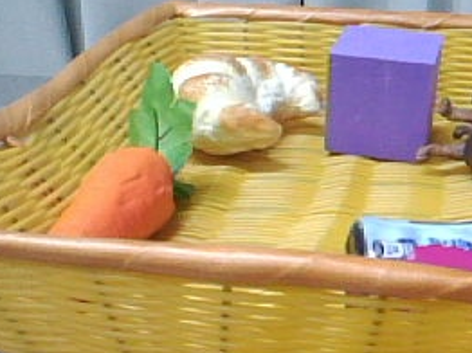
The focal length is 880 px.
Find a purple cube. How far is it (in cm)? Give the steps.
Position in the image: (384, 67)
Endpoints: (371, 155), (390, 29)
Size in pixels = √((390 - 371)² + (155 - 29)²) = 127 px
Actual size ≈ 7.7 cm
Distance = focal length · actual size / size in pixels = 880 · 7.7 / 127 = 53.4 cm
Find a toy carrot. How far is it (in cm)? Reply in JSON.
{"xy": [125, 200], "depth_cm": 38.1}
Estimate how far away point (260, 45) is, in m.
0.59
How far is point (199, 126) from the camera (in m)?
0.49
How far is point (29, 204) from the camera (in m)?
0.38
